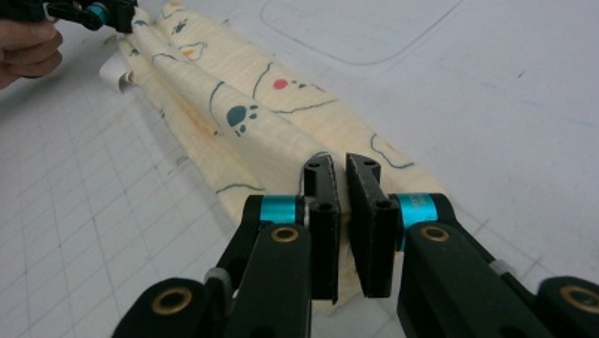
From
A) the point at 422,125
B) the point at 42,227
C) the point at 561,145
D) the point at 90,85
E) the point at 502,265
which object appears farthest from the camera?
the point at 90,85

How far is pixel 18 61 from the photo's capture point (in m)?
0.294

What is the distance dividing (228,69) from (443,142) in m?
0.148

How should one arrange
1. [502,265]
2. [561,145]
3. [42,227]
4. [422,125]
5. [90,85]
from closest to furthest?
[502,265], [561,145], [422,125], [42,227], [90,85]

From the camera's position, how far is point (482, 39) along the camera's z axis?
167 mm

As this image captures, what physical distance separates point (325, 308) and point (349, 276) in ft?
0.074

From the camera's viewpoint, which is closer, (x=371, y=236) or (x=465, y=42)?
(x=371, y=236)

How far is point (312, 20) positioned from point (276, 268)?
214 millimetres

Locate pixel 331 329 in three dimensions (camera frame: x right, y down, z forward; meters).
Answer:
(0.012, 0.059, 0.117)

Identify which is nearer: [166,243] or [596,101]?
[596,101]

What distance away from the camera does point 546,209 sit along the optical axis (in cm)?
11.4

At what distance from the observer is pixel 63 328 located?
0.160 m

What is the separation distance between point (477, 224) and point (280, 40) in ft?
0.583

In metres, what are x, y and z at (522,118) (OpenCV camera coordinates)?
(0.095, -0.022, 0.136)

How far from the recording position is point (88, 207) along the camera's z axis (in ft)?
0.675

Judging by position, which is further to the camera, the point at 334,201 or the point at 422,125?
the point at 422,125

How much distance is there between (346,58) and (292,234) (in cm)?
15.3

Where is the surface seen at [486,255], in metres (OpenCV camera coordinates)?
(0.039, 0.018, 0.067)

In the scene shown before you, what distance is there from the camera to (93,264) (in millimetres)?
177

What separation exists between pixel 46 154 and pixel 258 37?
19.3 centimetres

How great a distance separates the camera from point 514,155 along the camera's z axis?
5.04 inches

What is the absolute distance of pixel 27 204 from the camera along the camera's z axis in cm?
23.1

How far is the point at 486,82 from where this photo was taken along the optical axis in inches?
5.98
